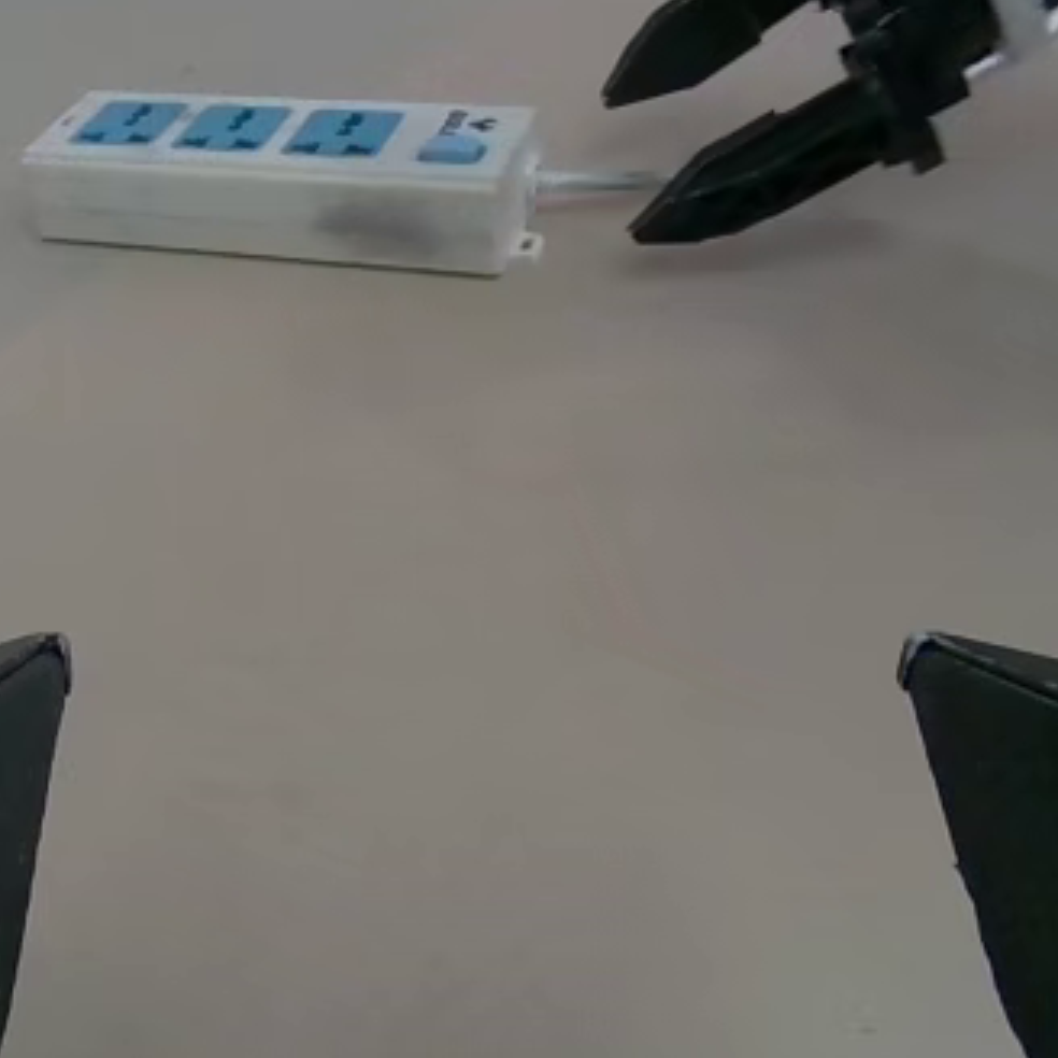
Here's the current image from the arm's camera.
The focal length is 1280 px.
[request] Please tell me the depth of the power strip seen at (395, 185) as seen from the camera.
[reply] 38.5 cm.
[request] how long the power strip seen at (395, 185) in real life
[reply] 16.9 cm.
